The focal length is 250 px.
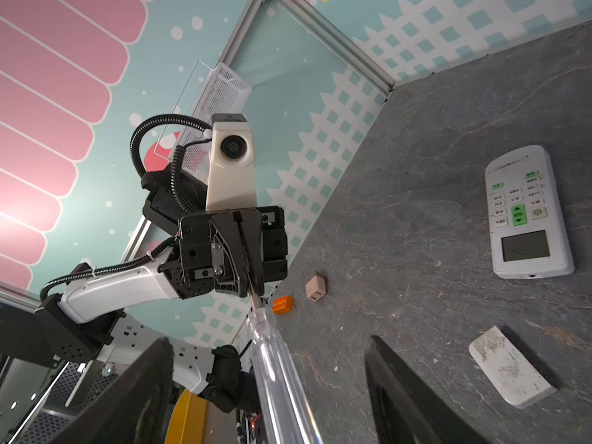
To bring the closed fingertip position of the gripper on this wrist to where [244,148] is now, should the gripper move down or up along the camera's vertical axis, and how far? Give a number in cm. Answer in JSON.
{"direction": "up", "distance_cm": 10.6}

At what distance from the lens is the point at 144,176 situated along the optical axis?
0.855 ft

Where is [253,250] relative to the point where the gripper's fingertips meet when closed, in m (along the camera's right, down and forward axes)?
(-0.021, -0.028, 0.087)

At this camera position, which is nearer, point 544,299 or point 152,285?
point 544,299

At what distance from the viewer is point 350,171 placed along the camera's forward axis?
68.8cm

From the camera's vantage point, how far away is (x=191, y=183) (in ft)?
0.93

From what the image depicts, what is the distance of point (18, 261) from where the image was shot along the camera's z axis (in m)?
0.61

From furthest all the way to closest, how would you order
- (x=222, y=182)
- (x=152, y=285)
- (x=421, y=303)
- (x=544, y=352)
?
(x=421, y=303) > (x=152, y=285) > (x=544, y=352) > (x=222, y=182)

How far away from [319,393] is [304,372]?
0.06 metres

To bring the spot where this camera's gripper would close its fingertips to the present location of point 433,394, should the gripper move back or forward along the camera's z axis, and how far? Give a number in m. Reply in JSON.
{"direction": "back", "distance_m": 0.029}

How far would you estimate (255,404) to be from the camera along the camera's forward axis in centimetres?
6.7

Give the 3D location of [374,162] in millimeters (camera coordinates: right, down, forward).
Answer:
(179, -131, 605)

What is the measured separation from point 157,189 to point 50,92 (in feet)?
1.92

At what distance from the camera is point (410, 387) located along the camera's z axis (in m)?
0.07

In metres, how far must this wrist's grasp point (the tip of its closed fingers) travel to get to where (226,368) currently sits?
0.47

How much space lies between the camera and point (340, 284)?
50.9cm

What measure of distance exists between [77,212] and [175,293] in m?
0.55

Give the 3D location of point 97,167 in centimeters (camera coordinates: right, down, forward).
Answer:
(-53.4, -13.8, 60.9)

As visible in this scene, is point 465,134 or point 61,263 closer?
point 465,134

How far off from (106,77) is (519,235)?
2.741ft

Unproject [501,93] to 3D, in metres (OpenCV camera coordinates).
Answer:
(0.301, -0.181, 0.400)

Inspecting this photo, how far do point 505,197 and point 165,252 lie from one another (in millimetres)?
415

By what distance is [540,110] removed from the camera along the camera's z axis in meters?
0.34

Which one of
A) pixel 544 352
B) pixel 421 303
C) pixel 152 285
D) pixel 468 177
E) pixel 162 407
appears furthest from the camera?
pixel 468 177

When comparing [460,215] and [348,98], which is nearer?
[460,215]

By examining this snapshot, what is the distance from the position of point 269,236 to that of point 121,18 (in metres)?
0.69

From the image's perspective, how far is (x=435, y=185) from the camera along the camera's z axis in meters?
0.42
